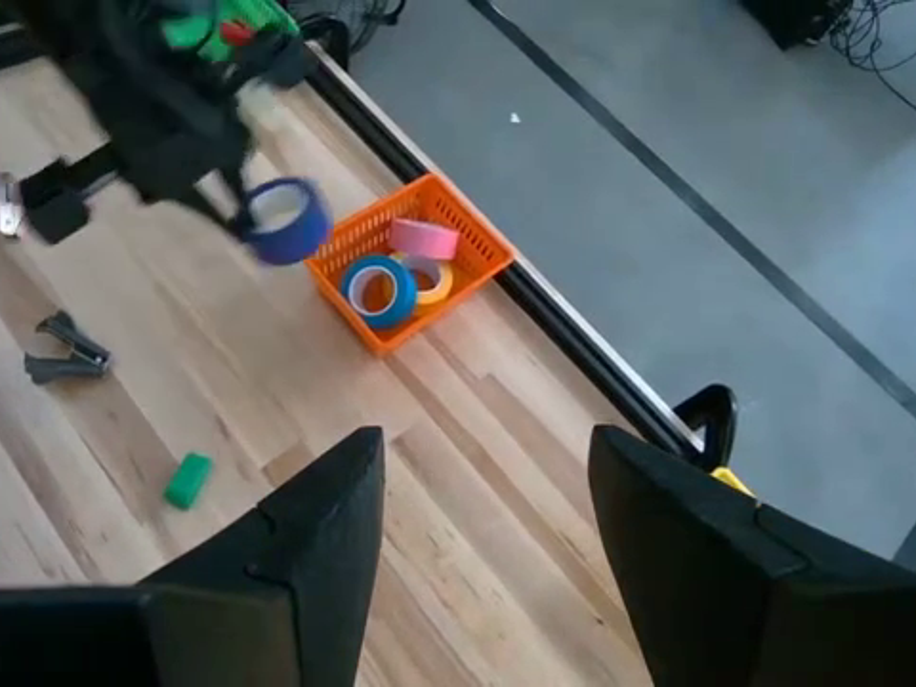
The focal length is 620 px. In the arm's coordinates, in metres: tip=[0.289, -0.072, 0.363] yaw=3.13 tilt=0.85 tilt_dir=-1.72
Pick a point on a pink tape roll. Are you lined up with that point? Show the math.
Pink tape roll: pixel (422, 239)
Going straight down, the gripper lands at: (368, 614)
Error right in the picture ≈ 0.028 m
Error up in the picture ≈ 0.293 m
Picture right, in the arm's axes = (cos(yaw), sin(yaw)) = (cos(3.13), sin(3.13)) = (-1.000, 0.012)
Picture up, in the arm's axes = (-sin(yaw), cos(yaw)) = (-0.012, -1.000)
Move = error right × picture right + error up × picture up = 0.028 × (-1.000, 0.012) + 0.293 × (-0.012, -1.000) = (-0.032, -0.293) m
New position = tip + move = (0.289, -0.072) + (-0.032, -0.293) = (0.257, -0.365) m
Length of the move = √((-0.032)² + (-0.293)²) = 0.295 m
Lined up (within 0.02 m)? 0.295 ≥ 0.02, so no
